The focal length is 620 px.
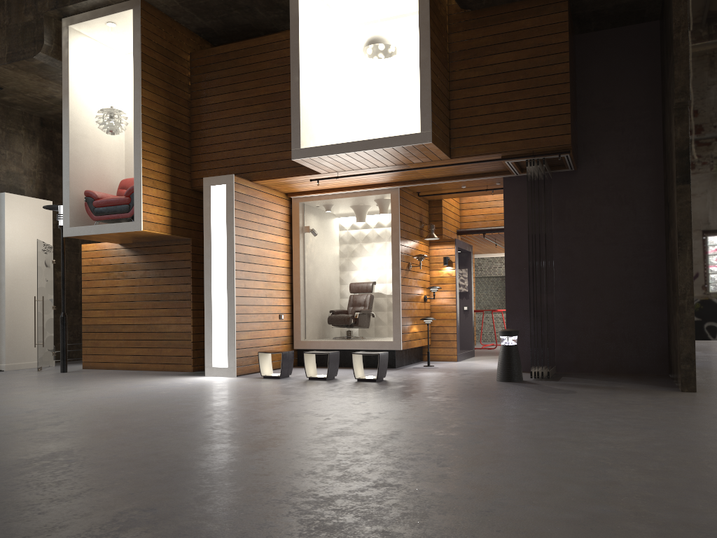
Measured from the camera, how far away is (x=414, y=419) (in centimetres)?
544

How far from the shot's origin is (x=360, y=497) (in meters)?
3.16

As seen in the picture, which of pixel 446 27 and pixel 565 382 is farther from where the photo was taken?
pixel 446 27

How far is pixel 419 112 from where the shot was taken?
31.6 ft

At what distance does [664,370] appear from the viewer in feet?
28.9

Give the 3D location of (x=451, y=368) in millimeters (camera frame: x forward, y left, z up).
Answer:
(10340, -1547, -1135)

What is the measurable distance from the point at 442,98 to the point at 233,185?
3371 mm

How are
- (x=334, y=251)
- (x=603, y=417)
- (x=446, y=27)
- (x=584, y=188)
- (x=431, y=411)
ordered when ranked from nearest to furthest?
(x=603, y=417) → (x=431, y=411) → (x=446, y=27) → (x=584, y=188) → (x=334, y=251)

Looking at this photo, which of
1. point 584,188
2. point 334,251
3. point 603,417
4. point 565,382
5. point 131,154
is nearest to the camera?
point 603,417

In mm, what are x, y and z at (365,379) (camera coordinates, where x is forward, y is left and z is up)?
(8485, -91, -1085)

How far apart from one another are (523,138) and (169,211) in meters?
5.49

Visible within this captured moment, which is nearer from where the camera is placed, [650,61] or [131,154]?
[650,61]

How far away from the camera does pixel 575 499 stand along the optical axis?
10.0 ft

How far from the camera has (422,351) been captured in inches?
467

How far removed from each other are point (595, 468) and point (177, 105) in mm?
8811

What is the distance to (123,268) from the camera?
10.9m

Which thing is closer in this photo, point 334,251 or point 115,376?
point 115,376

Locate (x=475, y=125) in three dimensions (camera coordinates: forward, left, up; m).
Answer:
(8.52, -1.60, 2.39)

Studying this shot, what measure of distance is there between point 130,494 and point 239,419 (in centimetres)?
232

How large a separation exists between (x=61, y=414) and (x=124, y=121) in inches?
221

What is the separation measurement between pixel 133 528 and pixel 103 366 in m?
9.04

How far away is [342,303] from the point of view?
40.8 feet

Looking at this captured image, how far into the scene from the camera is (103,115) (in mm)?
9755
